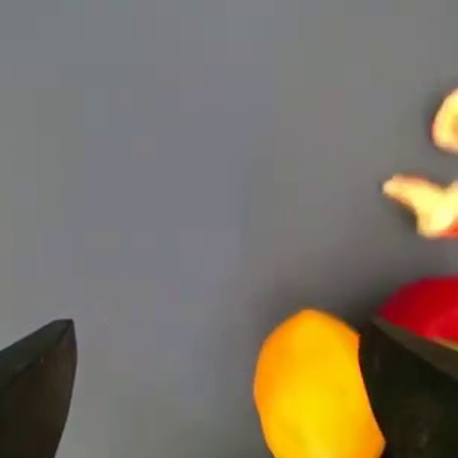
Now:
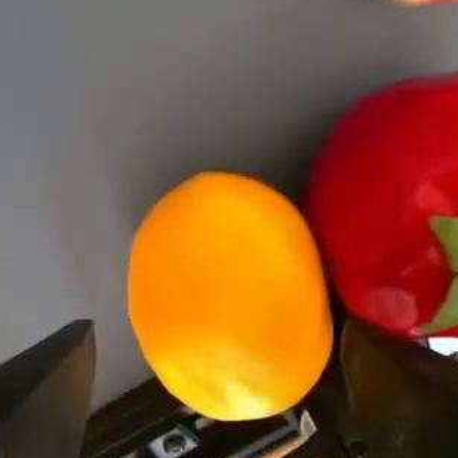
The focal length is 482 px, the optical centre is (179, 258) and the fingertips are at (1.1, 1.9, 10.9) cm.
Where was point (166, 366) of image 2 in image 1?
[273, 426]
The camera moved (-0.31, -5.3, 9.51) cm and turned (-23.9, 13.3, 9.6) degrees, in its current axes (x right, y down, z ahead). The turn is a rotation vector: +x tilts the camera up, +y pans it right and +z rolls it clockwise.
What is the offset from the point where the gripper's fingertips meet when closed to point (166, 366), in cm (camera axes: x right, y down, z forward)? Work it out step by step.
Match in image 1: (273, 426)
Lens distortion: small
With the camera's turn undone = (273, 426) rotated by (23.9, -13.3, -9.6) degrees = (166, 210)
Shift in y = 210 - 366 = -156 px
Pixels from centre = 210 - 258 = -48 px
Depth = (focal length * move down - pixels from centre * move ahead) / shift = (482 * (-5.3) - (-48) * 9.51) / (-156) = (-2554.6 - (-456.48)) / (-156) = -2098.12 / (-156) = 13.4 cm
Right of the camera = (x - centre x) * depth / focal length = (166 - 179) * 13.4 / 482 = -0.4 cm
Down from the camera = (y - centre y) * depth / focal length = (366 - 258) * 13.4 / 482 = 3.0 cm
From the fingertips = (right, down, depth) - fingertips = (-0.4, 3.0, 13.4) - (1.1, 1.9, 10.9) = (-1.5, 1.1, 2.5) cm
Would closing now pinch that exact spot? no
